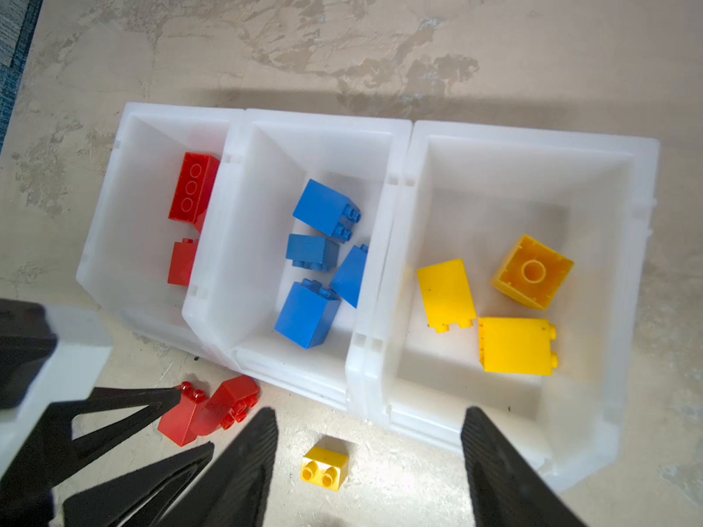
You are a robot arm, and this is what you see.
### To stop the yellow lego at (x=443, y=280) from being pushed sideways into the small blue brick at (x=326, y=209), which side of the yellow lego at (x=443, y=280) should a stopper go on, right or left, as the camera sees it?
Left.

### In an unmirrored copy of the camera image, which side of the yellow brick at (x=528, y=279) would the small blue brick at (x=326, y=209) appear on: right or left?
Left.

### Is the gripper's left side, from the camera's view, the side facing the yellow lego at (x=443, y=280)?
No.

### If one arm comes in from the left edge of the photo and another from the right, which arm is farther from the yellow brick at (x=528, y=279), left or right?
Left.

